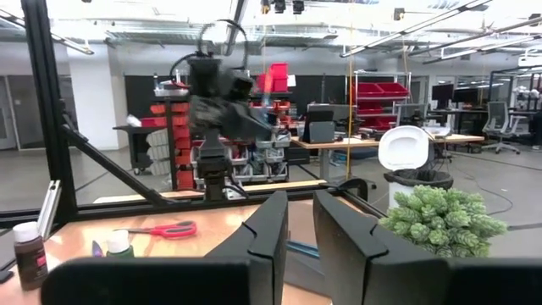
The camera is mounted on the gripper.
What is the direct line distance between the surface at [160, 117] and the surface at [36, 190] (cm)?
Around 203.2cm
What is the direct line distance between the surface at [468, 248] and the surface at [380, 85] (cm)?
Around 486.4cm
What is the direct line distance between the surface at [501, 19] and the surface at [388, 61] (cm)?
Around 198.4cm
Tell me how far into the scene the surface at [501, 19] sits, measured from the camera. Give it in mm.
Around 4798mm
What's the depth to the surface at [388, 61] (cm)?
Around 523.7cm
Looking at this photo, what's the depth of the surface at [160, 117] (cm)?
Around 252.6cm
